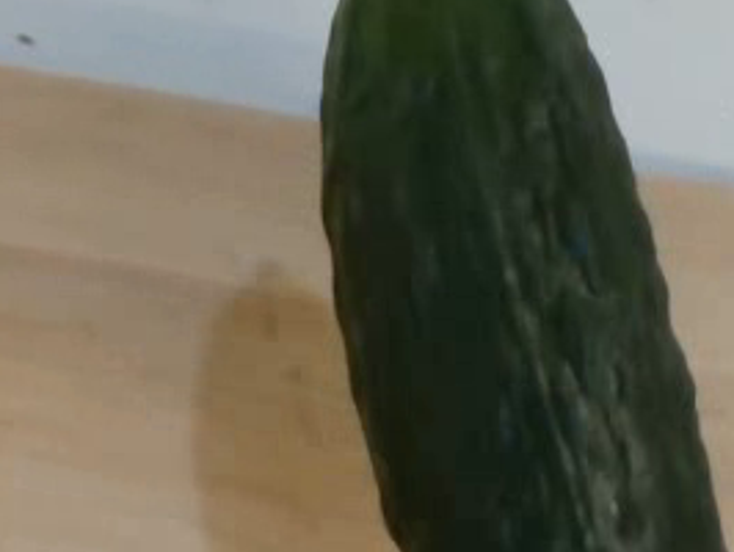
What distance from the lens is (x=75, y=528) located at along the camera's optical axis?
356mm

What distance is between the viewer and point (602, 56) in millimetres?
417

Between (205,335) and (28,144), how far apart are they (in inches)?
2.53

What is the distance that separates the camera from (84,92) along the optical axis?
39.7cm

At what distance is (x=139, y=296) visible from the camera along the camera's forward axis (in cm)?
37.7

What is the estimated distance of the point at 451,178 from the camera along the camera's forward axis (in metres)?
0.16

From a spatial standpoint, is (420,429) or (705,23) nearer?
(420,429)

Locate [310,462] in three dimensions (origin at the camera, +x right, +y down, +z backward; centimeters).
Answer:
(-1.2, 4.1, -36.2)

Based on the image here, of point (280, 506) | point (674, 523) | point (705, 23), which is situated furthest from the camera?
point (705, 23)

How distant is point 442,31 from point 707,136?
9.82 inches

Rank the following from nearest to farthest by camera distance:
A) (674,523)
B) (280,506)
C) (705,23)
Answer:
(674,523)
(280,506)
(705,23)

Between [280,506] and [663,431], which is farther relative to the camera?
[280,506]

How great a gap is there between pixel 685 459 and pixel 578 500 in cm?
1.3

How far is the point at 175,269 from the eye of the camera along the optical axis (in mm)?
380

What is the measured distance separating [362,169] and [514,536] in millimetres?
42

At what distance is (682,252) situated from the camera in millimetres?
383

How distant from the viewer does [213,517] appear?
1.173 feet

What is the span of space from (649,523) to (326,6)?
285mm

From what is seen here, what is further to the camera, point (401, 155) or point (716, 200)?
point (716, 200)

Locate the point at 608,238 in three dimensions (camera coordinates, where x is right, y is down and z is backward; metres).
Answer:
(0.023, -0.004, -0.164)

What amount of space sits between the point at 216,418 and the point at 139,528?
0.03 meters

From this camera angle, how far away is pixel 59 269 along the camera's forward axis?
380mm

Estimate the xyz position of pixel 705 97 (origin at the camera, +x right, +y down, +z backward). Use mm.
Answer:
(81, -43, -412)
